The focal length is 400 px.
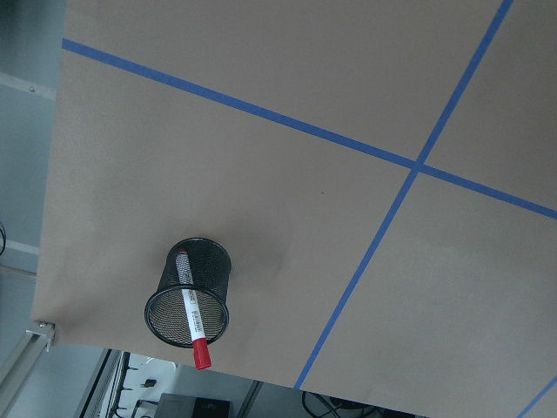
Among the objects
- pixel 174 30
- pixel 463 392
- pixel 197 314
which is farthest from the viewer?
pixel 463 392

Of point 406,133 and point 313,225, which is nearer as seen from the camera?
point 406,133

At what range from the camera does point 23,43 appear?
1.190 meters

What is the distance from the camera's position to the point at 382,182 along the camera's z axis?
1.572 feet

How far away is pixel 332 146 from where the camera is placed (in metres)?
0.456

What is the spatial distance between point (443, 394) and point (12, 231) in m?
1.507

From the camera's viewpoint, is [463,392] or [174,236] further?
[463,392]

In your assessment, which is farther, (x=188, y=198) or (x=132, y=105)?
(x=188, y=198)

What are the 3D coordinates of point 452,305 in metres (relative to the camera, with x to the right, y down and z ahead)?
(0.245, 0.133, 0.570)

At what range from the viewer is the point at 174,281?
435 mm

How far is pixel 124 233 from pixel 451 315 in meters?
0.462

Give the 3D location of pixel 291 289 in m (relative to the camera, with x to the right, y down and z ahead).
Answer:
(0.017, 0.107, 0.551)

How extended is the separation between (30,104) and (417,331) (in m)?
1.297

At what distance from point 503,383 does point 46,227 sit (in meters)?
0.716

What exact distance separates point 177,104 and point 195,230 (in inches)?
6.11

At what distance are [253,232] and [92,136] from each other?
0.703 ft

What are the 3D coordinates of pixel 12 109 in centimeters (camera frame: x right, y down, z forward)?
(-84.2, -32.1, 127.3)

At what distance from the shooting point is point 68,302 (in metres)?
0.548

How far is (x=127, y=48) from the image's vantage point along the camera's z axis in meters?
0.402

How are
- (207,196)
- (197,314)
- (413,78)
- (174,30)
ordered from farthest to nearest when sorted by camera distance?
1. (207,196)
2. (197,314)
3. (413,78)
4. (174,30)

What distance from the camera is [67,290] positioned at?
21.22 inches

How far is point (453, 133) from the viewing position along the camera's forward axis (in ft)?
1.486

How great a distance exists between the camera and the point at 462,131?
0.452m
